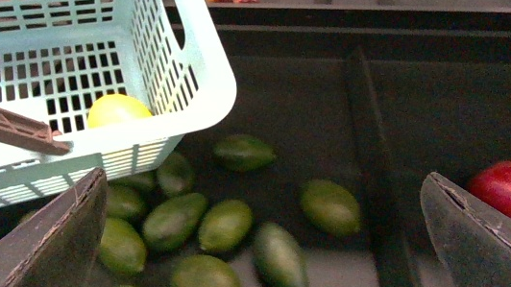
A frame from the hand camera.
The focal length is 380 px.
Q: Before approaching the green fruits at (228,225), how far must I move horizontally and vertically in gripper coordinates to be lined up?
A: Move 0.6 in left and 11.6 in down.
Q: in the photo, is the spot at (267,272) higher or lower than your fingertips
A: The spot at (267,272) is lower in the photo.
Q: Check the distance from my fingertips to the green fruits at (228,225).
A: The green fruits at (228,225) is 15.2 in away.
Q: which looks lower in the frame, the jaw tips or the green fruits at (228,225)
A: The green fruits at (228,225) is lower in the frame.
